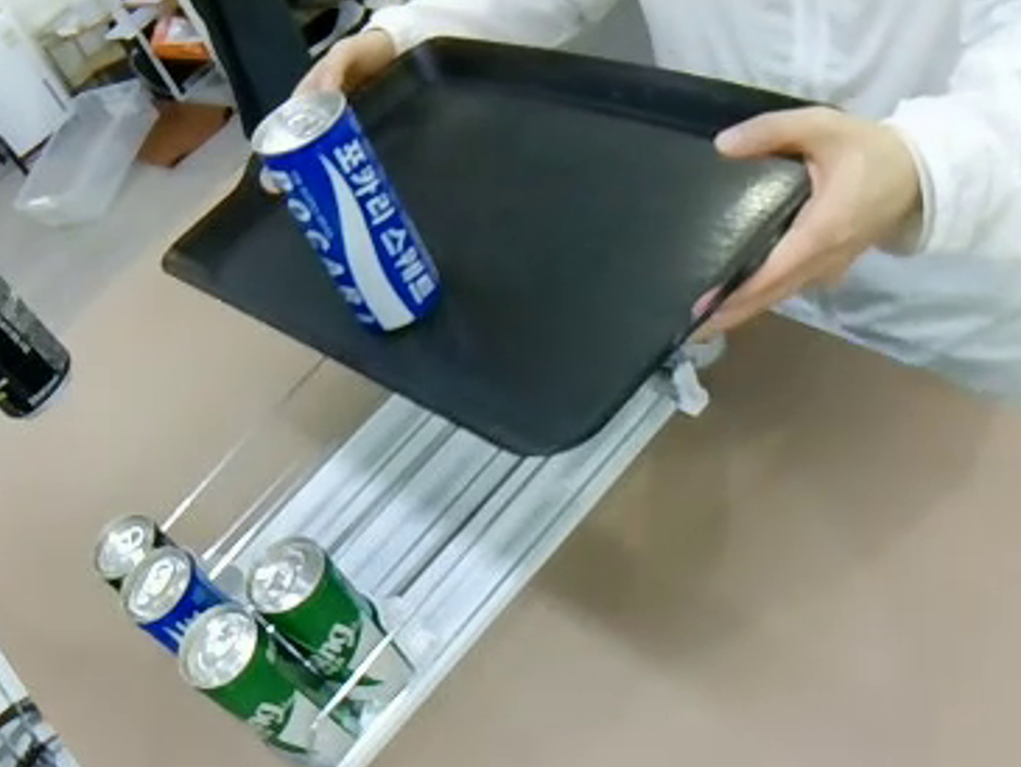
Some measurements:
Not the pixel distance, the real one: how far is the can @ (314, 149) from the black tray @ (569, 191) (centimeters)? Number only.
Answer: 17.4
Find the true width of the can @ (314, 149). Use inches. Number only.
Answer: 2.1
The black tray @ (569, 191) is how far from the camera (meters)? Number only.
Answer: 0.593
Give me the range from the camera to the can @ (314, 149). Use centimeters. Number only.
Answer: 47.9
